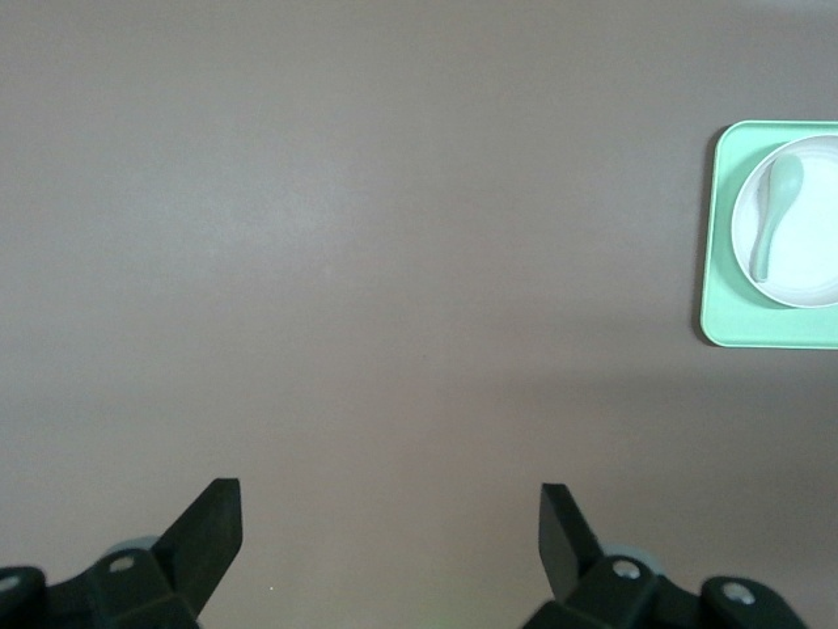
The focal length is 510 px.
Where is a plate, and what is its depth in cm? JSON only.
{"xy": [801, 281], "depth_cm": 60.4}
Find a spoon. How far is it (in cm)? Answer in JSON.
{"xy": [787, 169], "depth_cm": 58.3}
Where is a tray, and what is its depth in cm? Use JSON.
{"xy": [740, 317], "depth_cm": 61.8}
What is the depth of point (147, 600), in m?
0.089
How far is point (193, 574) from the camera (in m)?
0.120
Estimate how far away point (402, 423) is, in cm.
64.6
